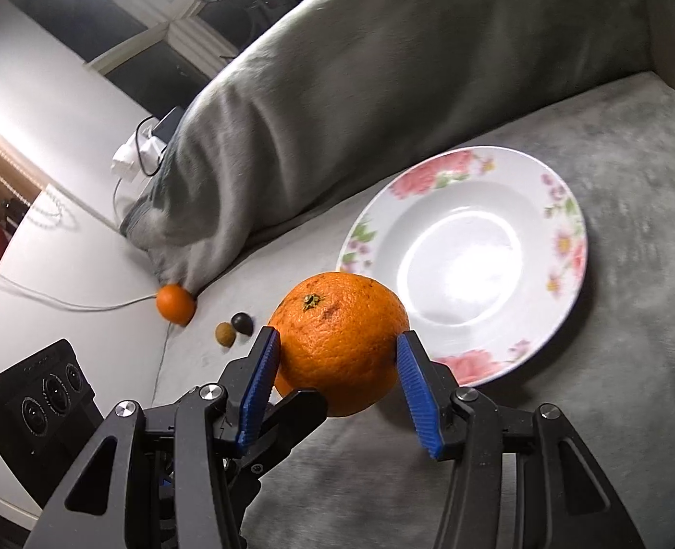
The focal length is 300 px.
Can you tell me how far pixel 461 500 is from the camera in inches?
1.69

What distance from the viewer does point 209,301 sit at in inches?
17.73

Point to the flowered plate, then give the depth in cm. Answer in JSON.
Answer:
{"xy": [568, 227], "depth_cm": 12.8}

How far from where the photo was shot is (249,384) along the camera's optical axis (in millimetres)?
82

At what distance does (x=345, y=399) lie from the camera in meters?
0.12

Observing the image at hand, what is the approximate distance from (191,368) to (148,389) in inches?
7.01

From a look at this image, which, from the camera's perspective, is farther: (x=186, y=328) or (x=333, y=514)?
(x=186, y=328)

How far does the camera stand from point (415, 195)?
23.1cm

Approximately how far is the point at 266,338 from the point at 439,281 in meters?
0.14

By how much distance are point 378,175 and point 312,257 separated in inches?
4.51

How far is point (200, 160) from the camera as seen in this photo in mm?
310

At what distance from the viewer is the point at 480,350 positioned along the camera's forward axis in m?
0.14

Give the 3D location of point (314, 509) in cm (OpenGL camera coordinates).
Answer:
(-1.6, -17.2, -16.5)

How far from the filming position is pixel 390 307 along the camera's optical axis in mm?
131

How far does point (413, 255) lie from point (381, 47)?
0.17 metres

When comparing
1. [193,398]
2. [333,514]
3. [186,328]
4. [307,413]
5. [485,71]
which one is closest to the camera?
[193,398]

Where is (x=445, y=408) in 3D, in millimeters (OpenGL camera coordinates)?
(29, -37, -71)

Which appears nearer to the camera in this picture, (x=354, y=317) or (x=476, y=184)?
(x=354, y=317)
